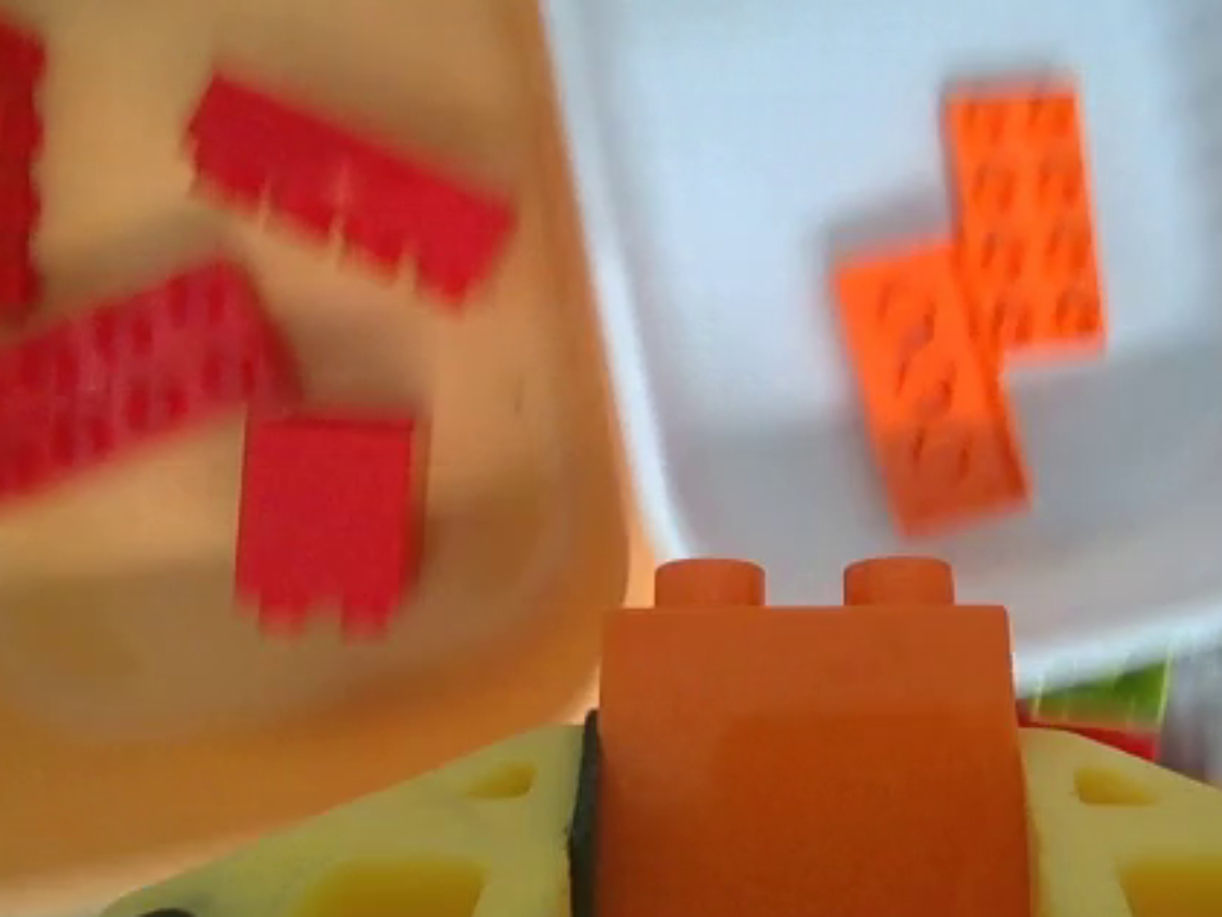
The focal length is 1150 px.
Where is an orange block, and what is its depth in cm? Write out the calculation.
Location: (813, 836)
Endpoints: (601, 791), (1023, 787)
Apparent span = √((1023 - 601)² + (791 - 787)²) = 422 px
Actual span ≈ 3.0 cm
Depth = focal length · actual span / apparent span = 1150 · 3.0 / 422 = 8.2 cm
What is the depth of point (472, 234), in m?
0.230
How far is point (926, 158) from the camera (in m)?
0.274
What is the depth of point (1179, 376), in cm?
28.3
